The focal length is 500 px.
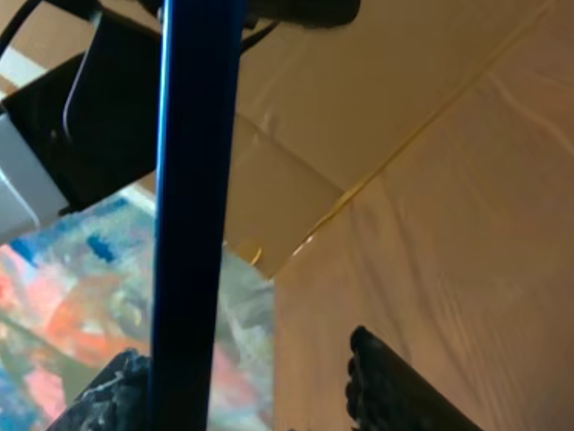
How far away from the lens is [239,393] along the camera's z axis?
3.453ft

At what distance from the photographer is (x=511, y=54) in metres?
0.673

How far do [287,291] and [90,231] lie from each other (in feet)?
1.212

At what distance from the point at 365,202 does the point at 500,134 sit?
0.747 feet

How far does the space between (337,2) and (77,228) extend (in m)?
0.838

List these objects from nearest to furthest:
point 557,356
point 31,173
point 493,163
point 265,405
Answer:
1. point 31,173
2. point 557,356
3. point 493,163
4. point 265,405

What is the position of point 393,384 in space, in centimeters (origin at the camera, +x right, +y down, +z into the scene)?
(1.6, 2.6, 8.0)

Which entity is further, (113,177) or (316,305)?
(316,305)

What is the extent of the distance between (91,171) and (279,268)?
69.9cm

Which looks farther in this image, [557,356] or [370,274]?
[370,274]

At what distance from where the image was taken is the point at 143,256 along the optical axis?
0.894 m

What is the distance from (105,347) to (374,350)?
1.023m

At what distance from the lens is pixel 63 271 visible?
912 mm

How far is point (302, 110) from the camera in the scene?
29.49 inches

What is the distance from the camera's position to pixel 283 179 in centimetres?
80.5

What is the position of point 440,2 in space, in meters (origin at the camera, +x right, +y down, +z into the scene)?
(0.201, -0.282, 0.672)

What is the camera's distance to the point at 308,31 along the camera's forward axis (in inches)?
27.26

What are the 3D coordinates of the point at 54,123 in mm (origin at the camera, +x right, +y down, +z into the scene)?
(-95, -37, 194)

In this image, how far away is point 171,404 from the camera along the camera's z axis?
7.5 centimetres

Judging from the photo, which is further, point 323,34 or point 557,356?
point 323,34

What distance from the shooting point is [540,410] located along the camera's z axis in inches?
14.64

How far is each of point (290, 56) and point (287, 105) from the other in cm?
7.3

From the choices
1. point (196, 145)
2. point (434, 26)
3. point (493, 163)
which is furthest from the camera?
point (434, 26)
